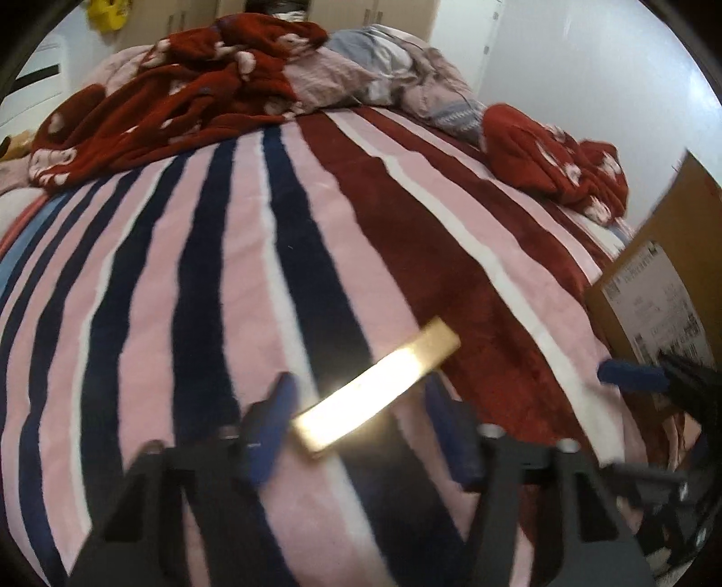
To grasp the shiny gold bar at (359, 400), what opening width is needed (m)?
About 0.017 metres
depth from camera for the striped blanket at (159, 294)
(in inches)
About 5.5 inches
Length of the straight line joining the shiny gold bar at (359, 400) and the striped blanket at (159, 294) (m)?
About 0.138 metres
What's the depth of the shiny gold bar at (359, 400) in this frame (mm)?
About 108 millimetres
